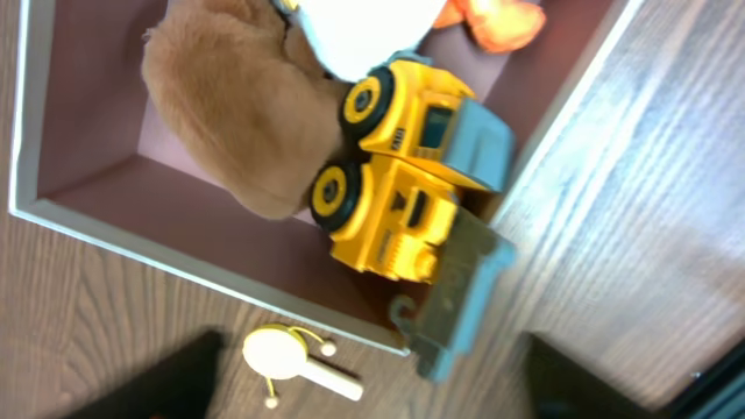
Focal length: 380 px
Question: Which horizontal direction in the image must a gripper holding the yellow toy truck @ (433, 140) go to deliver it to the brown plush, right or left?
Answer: left

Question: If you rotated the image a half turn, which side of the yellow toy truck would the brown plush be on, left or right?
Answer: right

